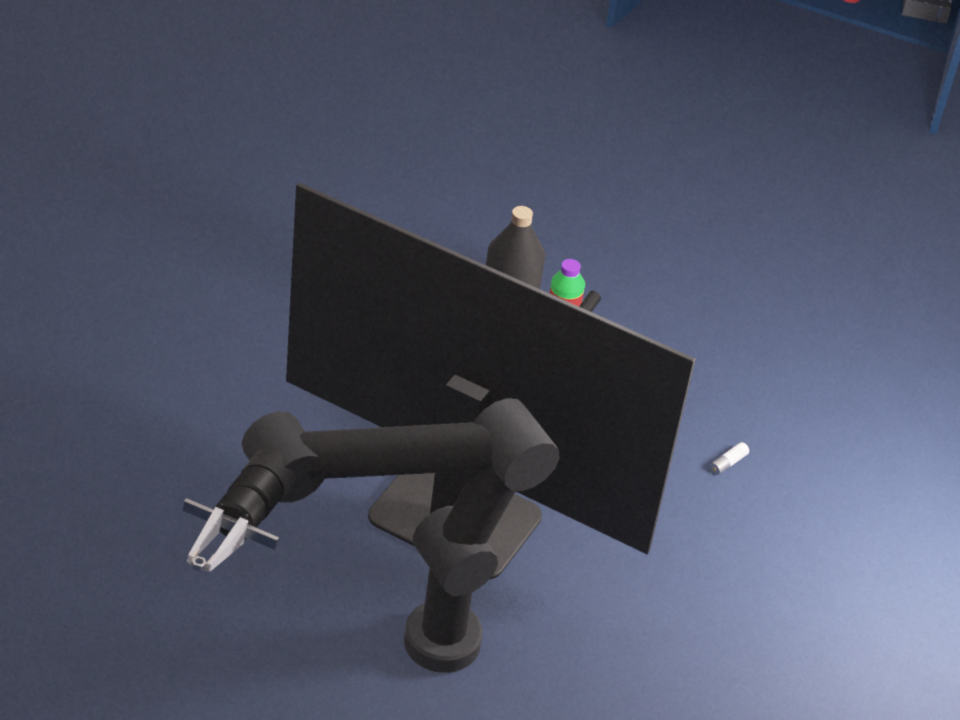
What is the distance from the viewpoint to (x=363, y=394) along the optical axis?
295.4cm

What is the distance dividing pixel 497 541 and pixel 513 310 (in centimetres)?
42.8

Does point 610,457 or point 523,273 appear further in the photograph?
point 523,273

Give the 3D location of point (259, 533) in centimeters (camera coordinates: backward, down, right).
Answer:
(-250.9, 21.3, -27.0)

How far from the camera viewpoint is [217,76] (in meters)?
3.751

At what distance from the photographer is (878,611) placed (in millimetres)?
2966

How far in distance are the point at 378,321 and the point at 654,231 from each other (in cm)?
84.8

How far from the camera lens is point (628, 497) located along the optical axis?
2.799 m

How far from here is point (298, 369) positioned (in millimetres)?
2995

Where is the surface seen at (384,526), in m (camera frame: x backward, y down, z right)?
(-2.975, 0.242, -0.139)

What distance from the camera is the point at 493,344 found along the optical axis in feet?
9.053

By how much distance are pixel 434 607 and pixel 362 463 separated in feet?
0.847

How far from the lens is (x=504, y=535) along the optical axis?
2.986m

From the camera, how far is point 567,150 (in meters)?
3.695

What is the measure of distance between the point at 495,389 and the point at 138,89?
1.215 metres

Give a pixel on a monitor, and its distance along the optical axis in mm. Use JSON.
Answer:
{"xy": [472, 350], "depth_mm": 2787}

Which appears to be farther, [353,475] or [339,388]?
[339,388]

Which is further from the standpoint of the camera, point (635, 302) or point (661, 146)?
point (661, 146)
